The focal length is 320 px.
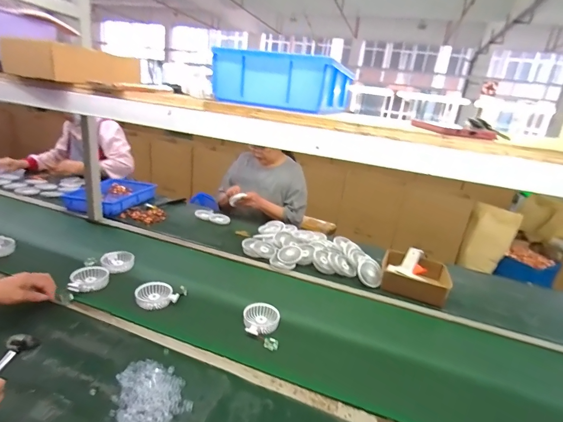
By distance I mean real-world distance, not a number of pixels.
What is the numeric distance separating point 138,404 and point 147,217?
897 millimetres

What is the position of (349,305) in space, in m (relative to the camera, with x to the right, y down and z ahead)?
(0.203, 0.281, 0.966)

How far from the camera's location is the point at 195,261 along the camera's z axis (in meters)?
1.047

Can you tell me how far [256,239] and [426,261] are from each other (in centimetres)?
63.3

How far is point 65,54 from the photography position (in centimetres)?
61.1

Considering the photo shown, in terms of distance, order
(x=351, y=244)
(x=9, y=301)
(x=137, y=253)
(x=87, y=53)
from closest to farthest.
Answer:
(x=87, y=53) < (x=9, y=301) < (x=137, y=253) < (x=351, y=244)

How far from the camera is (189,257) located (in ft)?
3.460

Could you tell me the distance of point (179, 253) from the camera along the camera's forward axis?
106.4 centimetres

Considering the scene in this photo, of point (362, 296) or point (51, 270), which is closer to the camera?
point (362, 296)

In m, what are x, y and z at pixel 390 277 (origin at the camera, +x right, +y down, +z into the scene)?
(0.346, 0.212, 1.023)

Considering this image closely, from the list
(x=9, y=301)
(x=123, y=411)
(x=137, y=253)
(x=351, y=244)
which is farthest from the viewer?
(x=351, y=244)

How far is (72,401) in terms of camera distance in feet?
1.851

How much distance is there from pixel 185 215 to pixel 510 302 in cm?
128.2

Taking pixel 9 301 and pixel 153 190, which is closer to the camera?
pixel 9 301

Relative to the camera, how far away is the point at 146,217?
4.434ft

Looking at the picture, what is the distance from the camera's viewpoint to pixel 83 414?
21.52 inches

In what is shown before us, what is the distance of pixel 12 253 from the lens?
101.6 centimetres

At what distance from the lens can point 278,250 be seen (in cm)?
114.8

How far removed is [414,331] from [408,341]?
0.032 meters

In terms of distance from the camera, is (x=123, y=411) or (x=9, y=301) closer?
(x=123, y=411)

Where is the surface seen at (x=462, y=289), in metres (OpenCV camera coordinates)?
(0.652, 0.282, 1.161)

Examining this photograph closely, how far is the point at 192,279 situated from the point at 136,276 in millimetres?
165

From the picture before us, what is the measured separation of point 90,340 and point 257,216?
964mm
